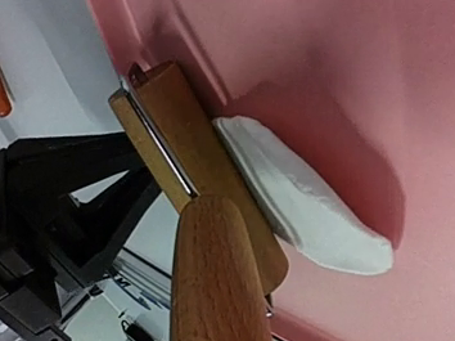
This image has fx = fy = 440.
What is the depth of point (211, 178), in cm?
16.2
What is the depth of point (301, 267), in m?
0.212
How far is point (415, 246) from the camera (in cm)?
14.6
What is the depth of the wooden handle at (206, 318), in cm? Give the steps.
Actual size ~ 2.4 cm
Opposite edges: (171, 321), (266, 314)
Size in the image = sqrt((266 - 171)**2 + (321 - 314)**2) = 95 px
Distance = focal length * actual size / size in the image = 440 * 2.4 / 95 = 11.1 cm
